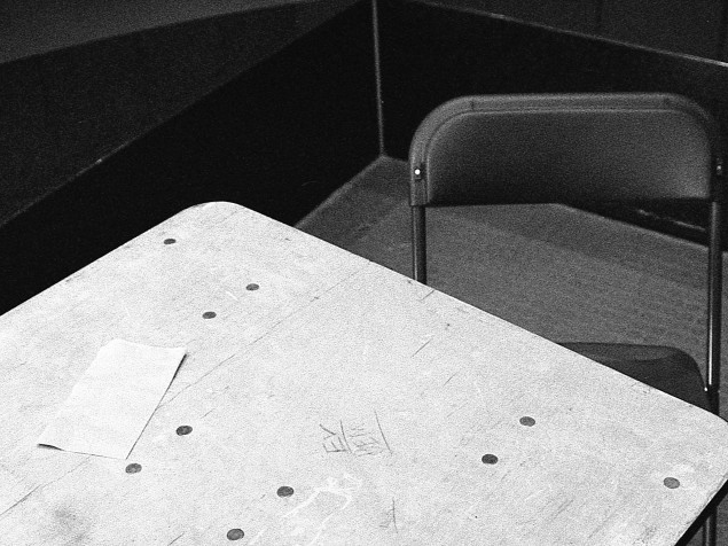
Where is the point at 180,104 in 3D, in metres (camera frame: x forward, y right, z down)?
(2.66, -0.42, -0.39)

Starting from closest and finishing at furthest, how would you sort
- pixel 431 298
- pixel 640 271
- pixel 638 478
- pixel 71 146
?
pixel 638 478 < pixel 431 298 < pixel 71 146 < pixel 640 271

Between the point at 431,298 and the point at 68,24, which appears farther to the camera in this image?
the point at 68,24

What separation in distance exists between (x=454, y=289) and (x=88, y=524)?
1779mm

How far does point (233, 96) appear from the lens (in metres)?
2.81

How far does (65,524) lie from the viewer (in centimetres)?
122

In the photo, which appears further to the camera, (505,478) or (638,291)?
(638,291)

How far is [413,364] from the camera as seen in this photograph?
142cm

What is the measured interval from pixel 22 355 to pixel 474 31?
196 centimetres

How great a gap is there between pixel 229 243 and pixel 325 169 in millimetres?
1619

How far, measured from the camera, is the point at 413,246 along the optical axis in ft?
6.22

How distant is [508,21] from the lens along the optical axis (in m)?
3.03

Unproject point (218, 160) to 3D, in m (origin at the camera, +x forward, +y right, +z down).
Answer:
(2.84, -0.36, -0.28)

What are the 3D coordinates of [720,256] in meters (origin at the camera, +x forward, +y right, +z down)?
(1.88, 0.59, -0.03)

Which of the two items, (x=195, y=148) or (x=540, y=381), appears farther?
(x=195, y=148)

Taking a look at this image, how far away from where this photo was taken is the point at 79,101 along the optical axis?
2616mm

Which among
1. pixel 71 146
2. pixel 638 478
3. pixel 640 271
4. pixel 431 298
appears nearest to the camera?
pixel 638 478

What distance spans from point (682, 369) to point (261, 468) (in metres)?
0.91

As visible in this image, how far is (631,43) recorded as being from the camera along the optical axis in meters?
2.84

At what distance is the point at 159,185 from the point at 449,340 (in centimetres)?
138

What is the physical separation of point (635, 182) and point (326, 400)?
79 centimetres

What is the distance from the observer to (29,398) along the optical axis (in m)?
1.40

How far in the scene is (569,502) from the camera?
3.96 ft
